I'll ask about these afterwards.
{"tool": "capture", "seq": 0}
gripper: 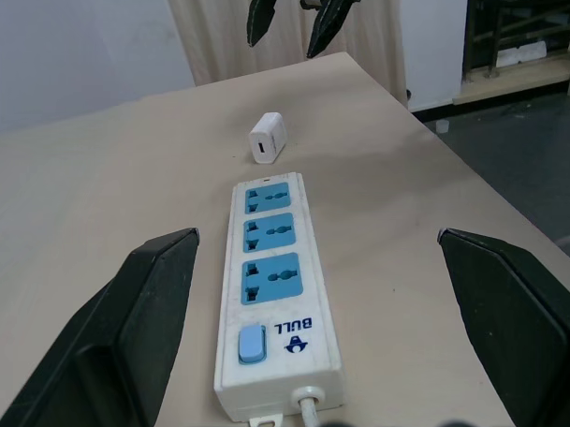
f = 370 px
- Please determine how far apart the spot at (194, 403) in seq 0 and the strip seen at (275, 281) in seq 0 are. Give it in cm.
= 7.6
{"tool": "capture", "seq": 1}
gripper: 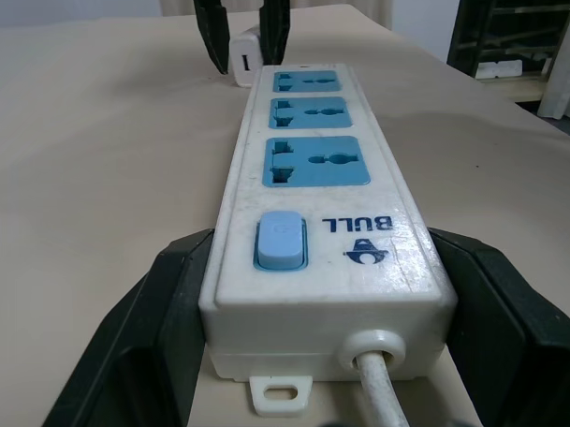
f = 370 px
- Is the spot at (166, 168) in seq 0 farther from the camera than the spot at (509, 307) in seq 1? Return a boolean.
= True
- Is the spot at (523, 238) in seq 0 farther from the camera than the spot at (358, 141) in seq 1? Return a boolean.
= True
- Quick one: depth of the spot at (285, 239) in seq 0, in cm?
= 21.5
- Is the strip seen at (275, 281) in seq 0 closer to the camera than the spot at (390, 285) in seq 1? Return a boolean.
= False
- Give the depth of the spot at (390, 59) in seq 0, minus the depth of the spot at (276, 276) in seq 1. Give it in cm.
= 125.1
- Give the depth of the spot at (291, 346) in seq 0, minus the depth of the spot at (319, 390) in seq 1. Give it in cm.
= 6.4
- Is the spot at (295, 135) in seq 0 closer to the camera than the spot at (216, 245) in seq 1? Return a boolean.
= False
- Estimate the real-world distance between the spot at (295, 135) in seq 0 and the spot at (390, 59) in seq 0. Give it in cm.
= 109.6
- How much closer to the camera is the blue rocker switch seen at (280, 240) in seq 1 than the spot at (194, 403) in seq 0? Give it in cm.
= 10.5
